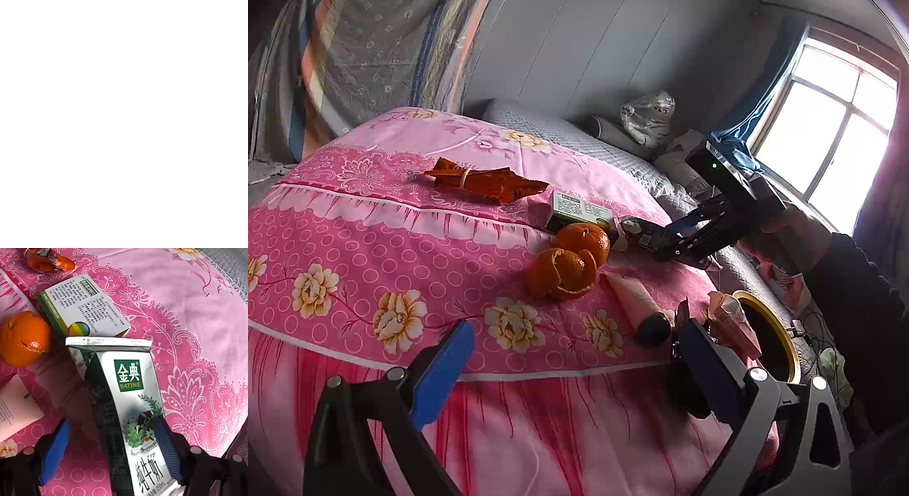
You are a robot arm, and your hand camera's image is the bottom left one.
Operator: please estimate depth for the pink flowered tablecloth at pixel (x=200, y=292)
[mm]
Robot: 222 mm.
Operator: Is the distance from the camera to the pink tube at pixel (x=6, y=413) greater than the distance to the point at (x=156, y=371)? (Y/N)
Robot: N.
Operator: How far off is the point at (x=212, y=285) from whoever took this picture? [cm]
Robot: 24.1 cm.
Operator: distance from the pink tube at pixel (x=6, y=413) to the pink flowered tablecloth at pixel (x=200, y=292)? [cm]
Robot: 32.4 cm.
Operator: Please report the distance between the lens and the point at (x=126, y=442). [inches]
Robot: 3.9 in.
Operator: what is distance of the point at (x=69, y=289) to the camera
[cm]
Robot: 14.7 cm.
